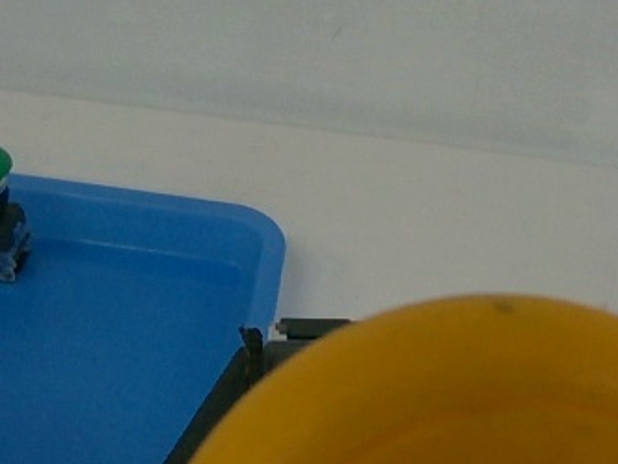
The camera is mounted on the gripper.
Please verify whether the lens is less than 500 mm from the surface at column 110, row 360.
yep

what depth is the surface at column 82, row 390 at
380 mm

Find the distance between the surface at column 369, row 397 and the surface at column 479, row 436.
11 mm

Let me know the depth of the surface at column 479, row 436.
68 mm

